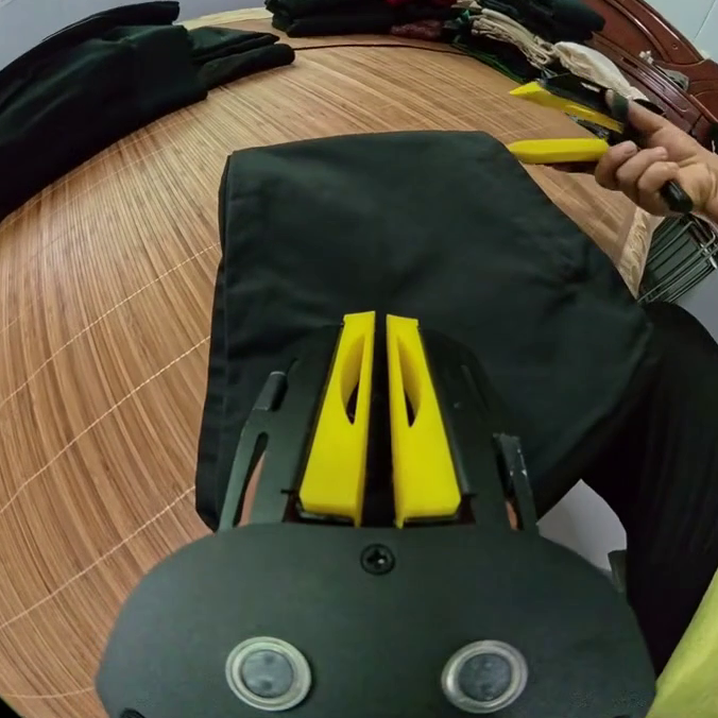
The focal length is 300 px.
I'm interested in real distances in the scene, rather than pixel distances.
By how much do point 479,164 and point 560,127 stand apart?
25.53 inches

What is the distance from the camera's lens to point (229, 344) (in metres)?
0.186

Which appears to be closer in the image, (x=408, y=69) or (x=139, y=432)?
(x=139, y=432)

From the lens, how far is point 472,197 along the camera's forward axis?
0.247m

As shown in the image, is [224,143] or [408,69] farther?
[408,69]

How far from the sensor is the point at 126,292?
0.218 m

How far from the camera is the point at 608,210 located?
389 millimetres

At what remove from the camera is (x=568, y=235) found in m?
0.245

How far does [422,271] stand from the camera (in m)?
0.214

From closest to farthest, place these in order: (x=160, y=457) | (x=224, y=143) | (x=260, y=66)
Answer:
1. (x=160, y=457)
2. (x=224, y=143)
3. (x=260, y=66)

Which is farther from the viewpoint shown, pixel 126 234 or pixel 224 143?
pixel 224 143

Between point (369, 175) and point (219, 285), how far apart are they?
0.531 ft

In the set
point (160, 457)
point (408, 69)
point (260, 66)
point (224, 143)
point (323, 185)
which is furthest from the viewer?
point (408, 69)

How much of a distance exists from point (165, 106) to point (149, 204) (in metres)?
0.257

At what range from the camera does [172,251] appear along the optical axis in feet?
0.783

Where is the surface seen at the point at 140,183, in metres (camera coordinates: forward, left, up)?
(0.267, 0.269, 0.202)

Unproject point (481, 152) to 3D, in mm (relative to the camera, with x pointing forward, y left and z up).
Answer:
(275, -140, 235)

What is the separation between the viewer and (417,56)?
1.986 feet

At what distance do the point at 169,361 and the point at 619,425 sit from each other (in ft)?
1.187

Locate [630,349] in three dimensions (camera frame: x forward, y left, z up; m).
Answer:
(0.208, -0.249, 0.001)

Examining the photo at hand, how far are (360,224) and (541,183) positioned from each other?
1.223 ft

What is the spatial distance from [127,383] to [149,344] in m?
0.035

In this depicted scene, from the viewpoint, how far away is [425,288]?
211 millimetres
